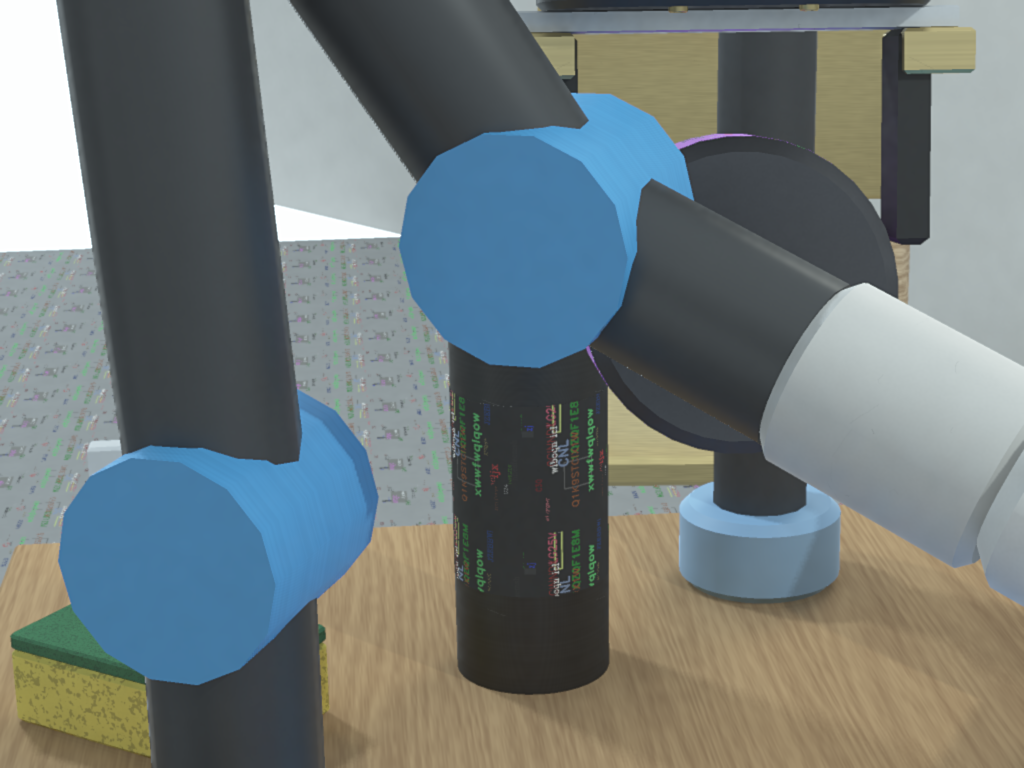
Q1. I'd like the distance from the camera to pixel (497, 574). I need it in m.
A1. 0.801 metres

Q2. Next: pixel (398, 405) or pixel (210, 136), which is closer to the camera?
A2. pixel (210, 136)

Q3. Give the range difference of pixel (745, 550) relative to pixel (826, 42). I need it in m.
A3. -1.445 metres

